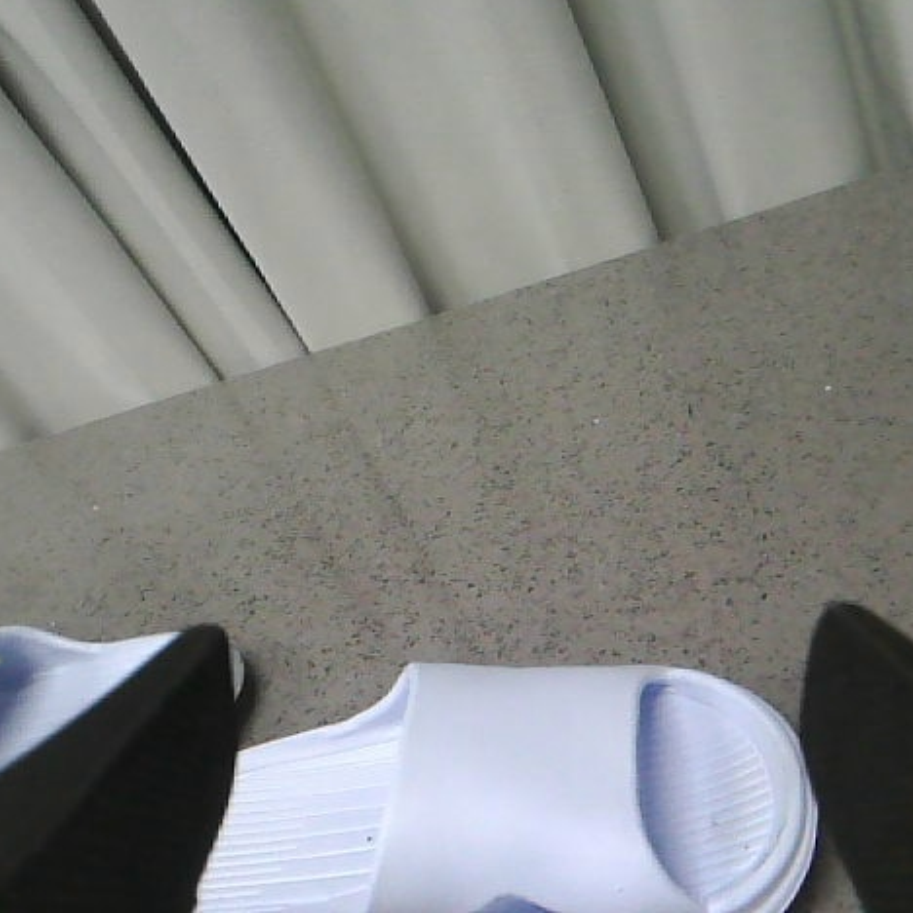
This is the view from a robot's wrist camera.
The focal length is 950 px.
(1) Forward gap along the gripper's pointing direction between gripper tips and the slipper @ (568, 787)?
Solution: 13.3 cm
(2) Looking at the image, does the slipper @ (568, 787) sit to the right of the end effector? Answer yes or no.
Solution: Yes
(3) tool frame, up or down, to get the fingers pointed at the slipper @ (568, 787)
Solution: Down
